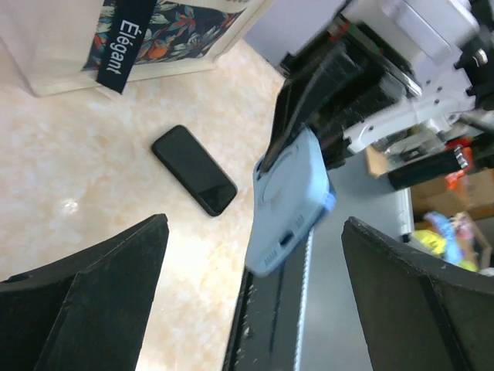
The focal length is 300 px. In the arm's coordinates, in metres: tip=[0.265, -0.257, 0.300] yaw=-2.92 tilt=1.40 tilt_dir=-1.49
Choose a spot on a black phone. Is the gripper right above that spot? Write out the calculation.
Black phone: at (177, 148)
Where the gripper would land: (109, 291)
Gap right in the picture ~ 0.054 m
Gap up in the picture ~ 0.215 m
Picture right, in the arm's axes = (cos(yaw), sin(yaw)) = (cos(-2.92), sin(-2.92)) = (-0.976, -0.220)
Picture up, in the arm's axes = (-sin(yaw), cos(yaw)) = (0.220, -0.976)
Move = gap right * picture right + gap up * picture up = 0.054 * (-0.976, -0.220) + 0.215 * (0.220, -0.976) = (-0.005, -0.222) m
Goal = tip + move = (0.265, -0.257) + (-0.005, -0.222) = (0.260, -0.479) m
Length of the move = sqrt((-0.005)**2 + (-0.222)**2) = 0.222 m
Lined up (within 0.02 m)? 0.222 >= 0.02, so no
